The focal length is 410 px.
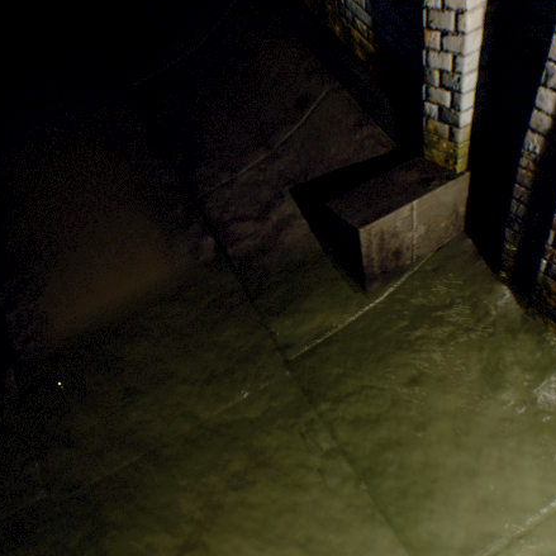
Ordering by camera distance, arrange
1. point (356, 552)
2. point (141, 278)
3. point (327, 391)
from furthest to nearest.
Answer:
point (141, 278) > point (327, 391) > point (356, 552)

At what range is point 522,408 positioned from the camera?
2115mm

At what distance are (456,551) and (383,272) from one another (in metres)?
1.34

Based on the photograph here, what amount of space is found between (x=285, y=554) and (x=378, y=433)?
73 cm

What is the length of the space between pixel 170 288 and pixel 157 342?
0.40m

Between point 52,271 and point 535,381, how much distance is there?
3102 millimetres

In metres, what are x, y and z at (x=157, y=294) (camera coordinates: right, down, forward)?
(-0.89, 0.12, 2.90)

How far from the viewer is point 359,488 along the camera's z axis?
7.24ft

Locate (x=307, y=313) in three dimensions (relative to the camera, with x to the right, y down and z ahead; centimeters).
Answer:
(18, 23, 276)

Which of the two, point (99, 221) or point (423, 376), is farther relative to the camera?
point (99, 221)

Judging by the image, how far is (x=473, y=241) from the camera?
8.43 ft

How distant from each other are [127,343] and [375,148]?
221 centimetres

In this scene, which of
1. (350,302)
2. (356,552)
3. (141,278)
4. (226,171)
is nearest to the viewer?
(356,552)

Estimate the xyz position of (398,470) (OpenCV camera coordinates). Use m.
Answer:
(0.56, 0.92, 2.11)

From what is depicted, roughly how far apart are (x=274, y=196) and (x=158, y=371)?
151 centimetres

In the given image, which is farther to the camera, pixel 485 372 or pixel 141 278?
pixel 141 278

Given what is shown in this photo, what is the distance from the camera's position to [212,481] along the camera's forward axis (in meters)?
2.35

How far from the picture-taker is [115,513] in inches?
91.1

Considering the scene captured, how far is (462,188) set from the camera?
2.40m

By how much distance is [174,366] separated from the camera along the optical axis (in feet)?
8.93

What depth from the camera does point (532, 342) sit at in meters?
2.21

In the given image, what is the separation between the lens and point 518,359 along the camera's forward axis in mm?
2214
